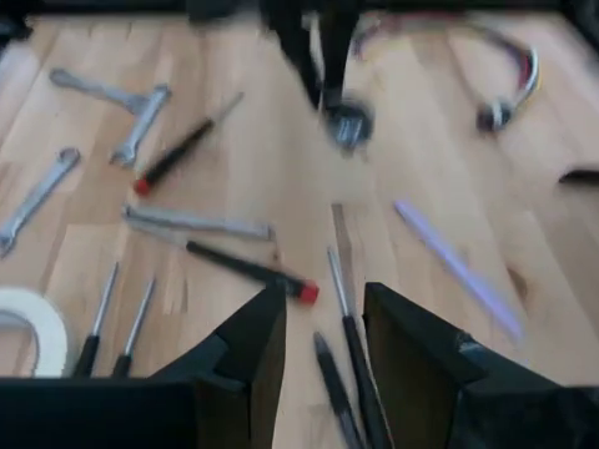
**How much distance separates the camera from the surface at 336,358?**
~27.3 centimetres

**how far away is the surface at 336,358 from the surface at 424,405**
~21.1 centimetres

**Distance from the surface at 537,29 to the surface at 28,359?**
~67.2 centimetres

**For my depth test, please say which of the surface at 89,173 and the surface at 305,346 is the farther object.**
the surface at 89,173

